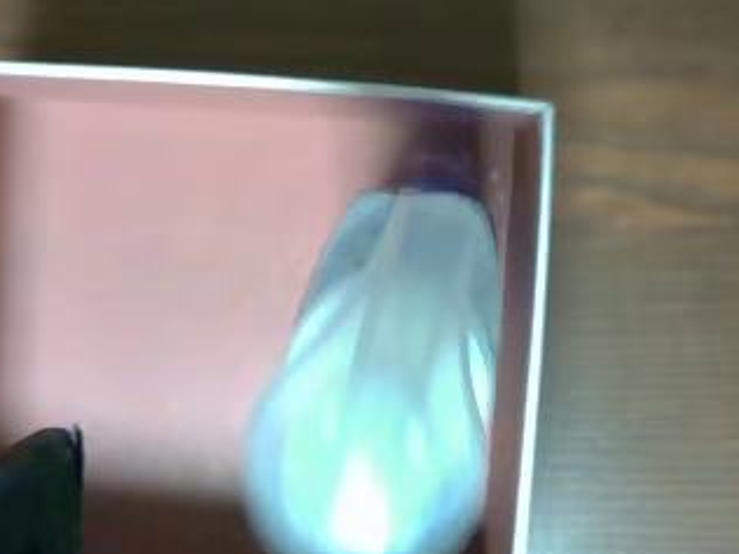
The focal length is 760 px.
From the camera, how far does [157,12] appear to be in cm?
27.4

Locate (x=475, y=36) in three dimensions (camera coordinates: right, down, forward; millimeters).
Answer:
(38, -85, 262)

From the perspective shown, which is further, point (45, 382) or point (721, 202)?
point (45, 382)

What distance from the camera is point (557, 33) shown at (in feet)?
0.848

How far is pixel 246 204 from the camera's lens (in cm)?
27.8

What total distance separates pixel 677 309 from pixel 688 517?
7.6 cm

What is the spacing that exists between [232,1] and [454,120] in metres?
0.092

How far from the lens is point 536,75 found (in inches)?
10.28

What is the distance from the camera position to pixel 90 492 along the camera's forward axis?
0.298 m

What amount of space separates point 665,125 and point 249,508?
0.206m

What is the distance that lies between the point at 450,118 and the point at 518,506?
5.21 inches

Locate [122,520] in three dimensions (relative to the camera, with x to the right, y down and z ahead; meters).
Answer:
(-0.092, 0.091, 0.298)

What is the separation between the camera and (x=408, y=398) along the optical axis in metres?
0.109

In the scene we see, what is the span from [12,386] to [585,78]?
9.45 inches

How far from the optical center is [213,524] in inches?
11.59

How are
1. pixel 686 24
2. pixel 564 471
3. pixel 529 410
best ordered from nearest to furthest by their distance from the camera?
pixel 529 410, pixel 686 24, pixel 564 471

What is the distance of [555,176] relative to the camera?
265mm

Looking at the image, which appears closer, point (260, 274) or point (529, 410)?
point (529, 410)

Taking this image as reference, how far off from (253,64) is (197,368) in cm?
11.3

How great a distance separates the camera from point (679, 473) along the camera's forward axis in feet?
0.896

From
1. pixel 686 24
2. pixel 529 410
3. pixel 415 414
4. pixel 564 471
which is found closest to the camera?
pixel 415 414

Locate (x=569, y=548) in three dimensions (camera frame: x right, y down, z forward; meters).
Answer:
(0.074, 0.099, 0.281)
